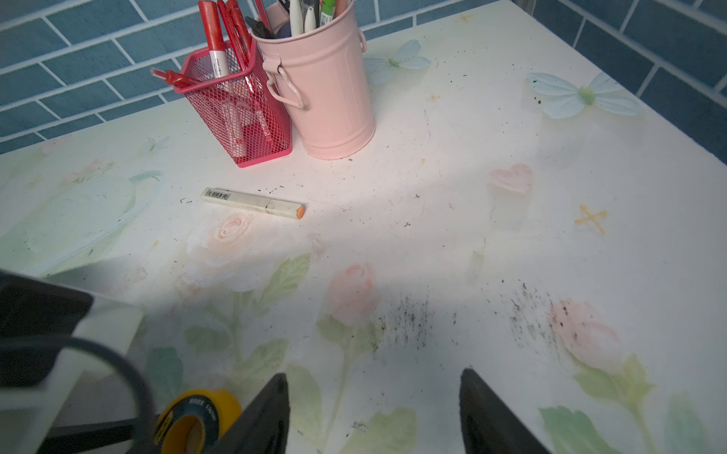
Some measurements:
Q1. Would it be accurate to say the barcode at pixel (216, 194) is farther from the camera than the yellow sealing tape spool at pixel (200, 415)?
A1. Yes.

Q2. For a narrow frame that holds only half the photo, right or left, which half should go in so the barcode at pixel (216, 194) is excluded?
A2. Right.

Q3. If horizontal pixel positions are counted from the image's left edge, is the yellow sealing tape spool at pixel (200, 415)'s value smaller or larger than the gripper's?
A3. Smaller.

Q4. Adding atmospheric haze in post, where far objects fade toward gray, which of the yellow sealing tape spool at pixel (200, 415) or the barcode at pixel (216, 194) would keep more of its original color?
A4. The yellow sealing tape spool.

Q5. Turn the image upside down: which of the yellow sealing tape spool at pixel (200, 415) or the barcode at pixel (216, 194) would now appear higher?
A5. The yellow sealing tape spool.

